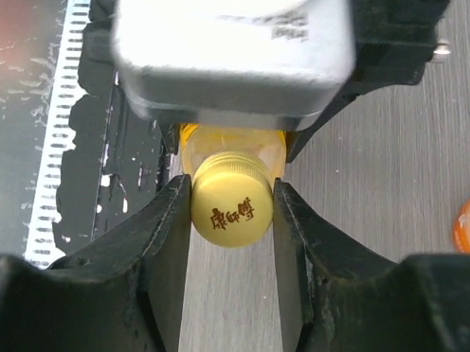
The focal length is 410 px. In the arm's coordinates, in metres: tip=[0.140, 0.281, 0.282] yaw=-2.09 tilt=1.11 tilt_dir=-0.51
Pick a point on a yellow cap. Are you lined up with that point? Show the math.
Yellow cap: pixel (230, 202)
Going straight down, the gripper lands at: (231, 187)
Offset right in the picture ≈ 0.000 m
Offset up in the picture ≈ -0.006 m
Picture right, in the arm's axes = (cos(yaw), sin(yaw)) = (cos(-2.09), sin(-2.09)) = (-0.496, -0.868)
Picture up, in the arm's axes = (-sin(yaw), cos(yaw)) = (0.868, -0.496)
Move = offset right × picture right + offset up × picture up = 0.000 × (-0.496, -0.868) + (-0.006) × (0.868, -0.496) = (-0.005, 0.003) m
New position = tip + move = (0.140, 0.281) + (-0.005, 0.003) = (0.135, 0.284) m
Length of the move = √((-0.005)² + 0.003²) = 0.006 m
Lined up (within 0.02 m)? 0.006 < 0.02, so yes
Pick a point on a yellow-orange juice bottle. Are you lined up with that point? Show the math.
Yellow-orange juice bottle: pixel (233, 158)
Going straight down, the gripper lands at: (231, 187)
Offset right in the picture ≈ 0.001 m
Offset up in the picture ≈ 0.011 m
Picture right, in the arm's axes = (cos(yaw), sin(yaw)) = (cos(-2.09), sin(-2.09)) = (-0.496, -0.868)
Picture up, in the arm's axes = (-sin(yaw), cos(yaw)) = (0.868, -0.496)
Move = offset right × picture right + offset up × picture up = 0.001 × (-0.496, -0.868) + 0.011 × (0.868, -0.496) = (0.009, -0.006) m
New position = tip + move = (0.140, 0.281) + (0.009, -0.006) = (0.149, 0.275) m
Length of the move = √(0.009² + (-0.006)²) = 0.011 m
Lined up (within 0.02 m)? 0.011 < 0.02, so yes
